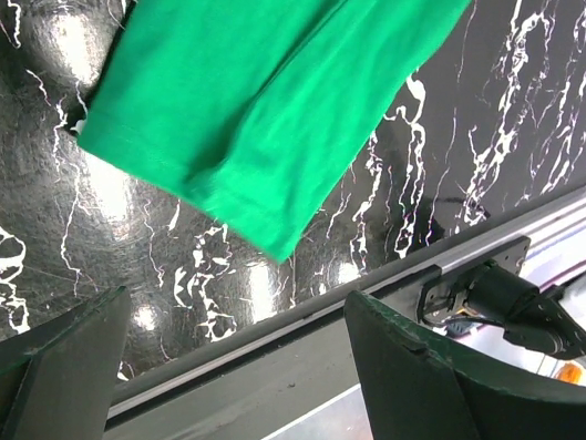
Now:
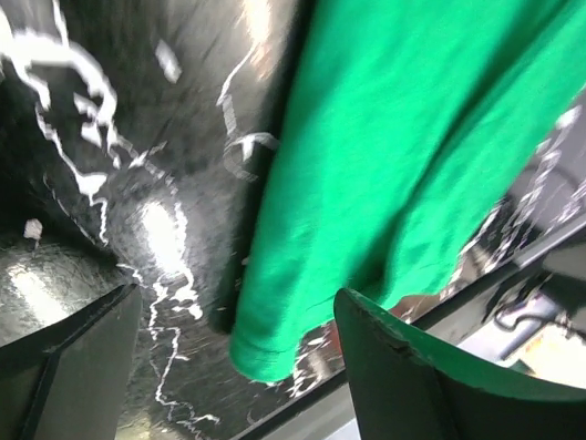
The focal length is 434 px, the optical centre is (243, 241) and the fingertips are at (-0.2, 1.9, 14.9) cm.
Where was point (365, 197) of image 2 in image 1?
[224, 58]
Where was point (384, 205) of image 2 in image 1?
[240, 81]
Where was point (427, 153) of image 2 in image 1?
[276, 51]
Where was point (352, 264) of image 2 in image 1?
[206, 133]
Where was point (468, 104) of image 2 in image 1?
[309, 25]
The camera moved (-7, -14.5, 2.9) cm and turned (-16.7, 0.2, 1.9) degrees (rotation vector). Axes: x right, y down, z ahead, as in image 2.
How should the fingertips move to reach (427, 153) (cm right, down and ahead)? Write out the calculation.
Same point in image 1: (276, 51)
Lens distortion: small
Corrected for the turn = (276, 51) rotated by (16.7, -0.2, -1.9) degrees = (271, -129)
Disparity in y = -129 - 153 = -282 px
Pixels from centre = -129 - 241 = -370 px
Depth = (focal length * move down - pixels from centre * move ahead) / disparity = (434 * (-14.5) - (-370) * 2.9) / (-282) = (-6293 - (-1073)) / (-282) = -5220 / (-282) = 18.5 cm
Right of the camera = (x - centre x) * depth / focal length = (427 - 243) * 18.5 / 434 = 7.8 cm
Down from the camera = (y - centre y) * depth / focal length = (153 - 241) * 18.5 / 434 = -3.8 cm
Offset = (right, down, depth) - fingertips = (7.8, -3.8, 18.5) - (-0.2, 1.9, 14.9) = (8.0, -5.7, 3.6) cm
If I closed now, would that point be between the fingertips? no
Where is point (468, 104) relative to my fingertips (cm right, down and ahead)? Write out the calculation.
Same point in image 1: (309, 25)
Lens distortion: small
Corrected for the turn = (309, 25) rotated by (16.7, -0.2, -1.9) degrees = (311, -169)
Disparity in y = -169 - 104 = -273 px
Pixels from centre = -169 - 241 = -410 px
Depth = (focal length * move down - pixels from centre * move ahead) / disparity = (434 * (-14.5) - (-410) * 2.9) / (-273) = (-6293 - (-1189)) / (-273) = -5104 / (-273) = 18.7 cm
Right of the camera = (x - centre x) * depth / focal length = (468 - 243) * 18.7 / 434 = 9.7 cm
Down from the camera = (y - centre y) * depth / focal length = (104 - 241) * 18.7 / 434 = -5.9 cm
Offset = (right, down, depth) - fingertips = (9.7, -5.9, 18.7) - (-0.2, 1.9, 14.9) = (9.9, -7.8, 3.8) cm
If I closed now, would that point be between the fingertips? no
